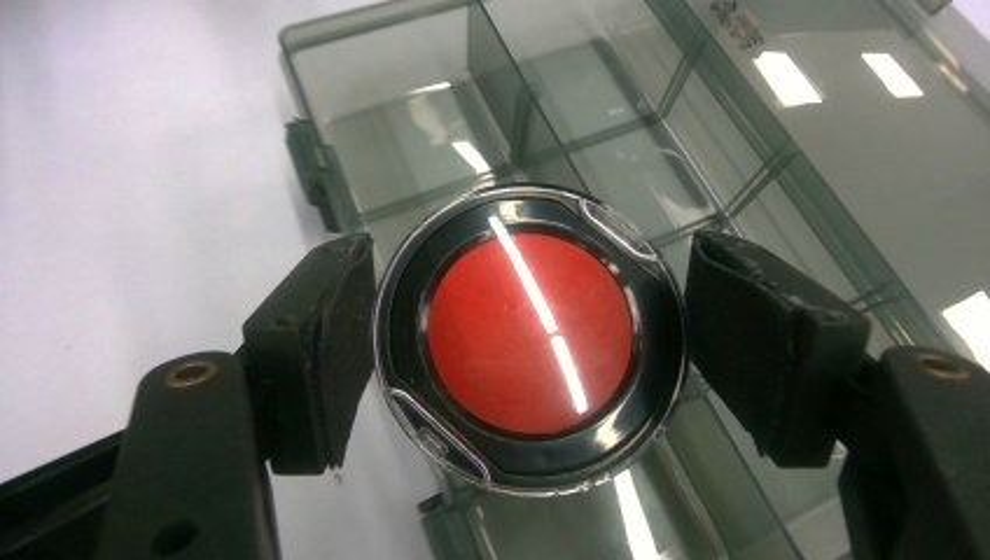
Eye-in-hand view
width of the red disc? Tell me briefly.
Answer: It measures about 3.7 centimetres.
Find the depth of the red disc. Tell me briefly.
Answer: It's 9.1 centimetres away.
